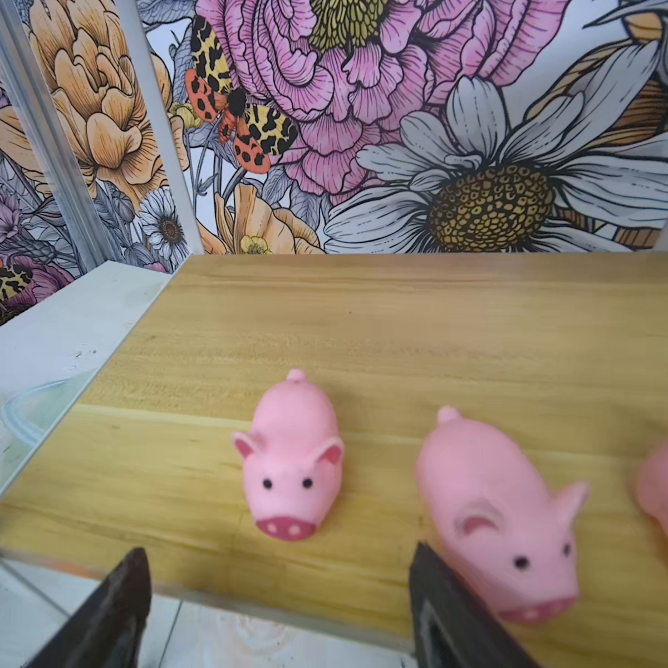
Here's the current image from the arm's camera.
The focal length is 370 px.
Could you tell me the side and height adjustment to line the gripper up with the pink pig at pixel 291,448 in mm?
5 mm to the right, 16 mm up
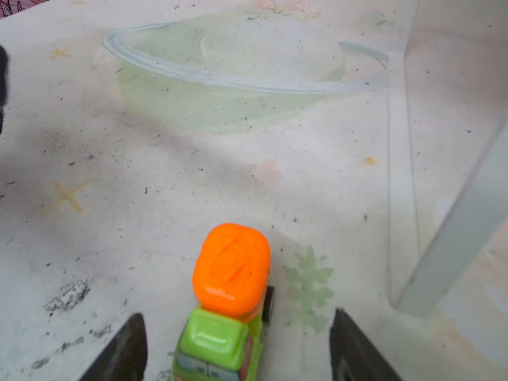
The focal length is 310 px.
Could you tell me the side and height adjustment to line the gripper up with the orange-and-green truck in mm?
5 mm to the left, 5 mm down
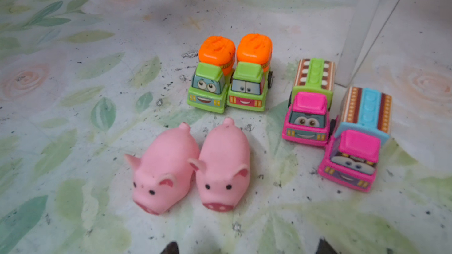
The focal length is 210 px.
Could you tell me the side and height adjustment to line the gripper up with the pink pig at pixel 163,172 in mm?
43 mm to the left, 22 mm up
